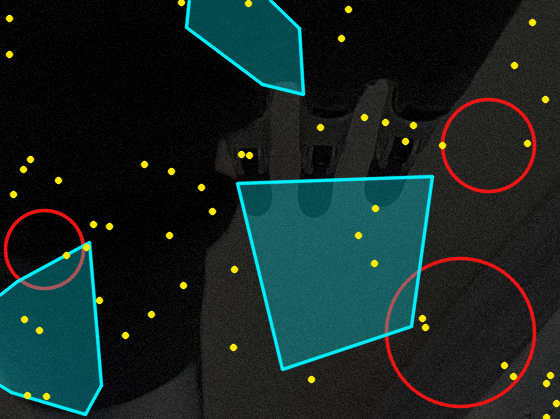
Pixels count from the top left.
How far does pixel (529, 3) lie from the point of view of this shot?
0.20 m.
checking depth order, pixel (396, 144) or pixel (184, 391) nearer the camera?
Pixel (184, 391).
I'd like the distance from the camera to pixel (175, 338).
0.07 m.
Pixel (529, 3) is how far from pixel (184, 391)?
0.22 m.
